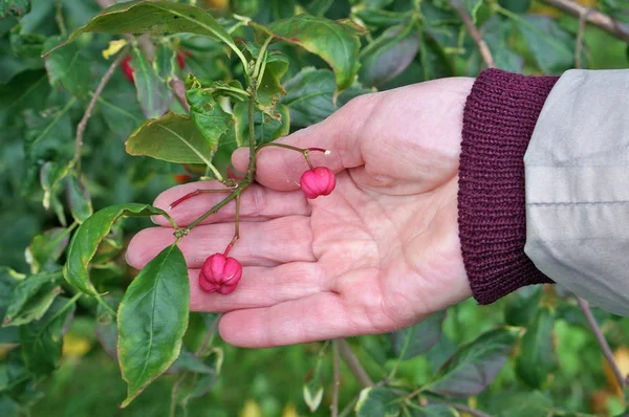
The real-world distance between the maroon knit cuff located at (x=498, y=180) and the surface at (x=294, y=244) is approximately 4.8 inches.
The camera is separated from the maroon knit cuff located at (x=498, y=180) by 21.7 inches.
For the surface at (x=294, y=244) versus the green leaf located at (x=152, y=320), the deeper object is the surface at (x=294, y=244).
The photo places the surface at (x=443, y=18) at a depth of 26.5 inches.
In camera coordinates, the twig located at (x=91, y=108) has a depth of 22.5 inches.
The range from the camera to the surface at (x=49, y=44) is 22.6 inches.
